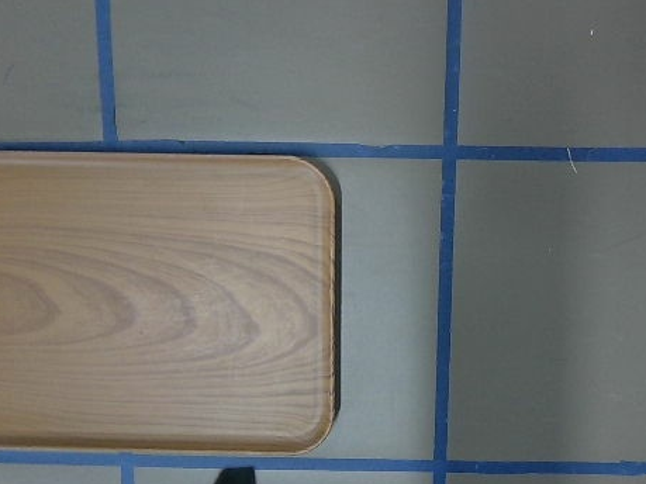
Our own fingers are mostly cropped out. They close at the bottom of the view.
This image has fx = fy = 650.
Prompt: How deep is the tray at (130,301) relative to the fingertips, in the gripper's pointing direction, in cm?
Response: 31.9 centimetres

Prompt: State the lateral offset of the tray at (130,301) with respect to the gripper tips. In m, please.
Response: 0.212 metres to the left

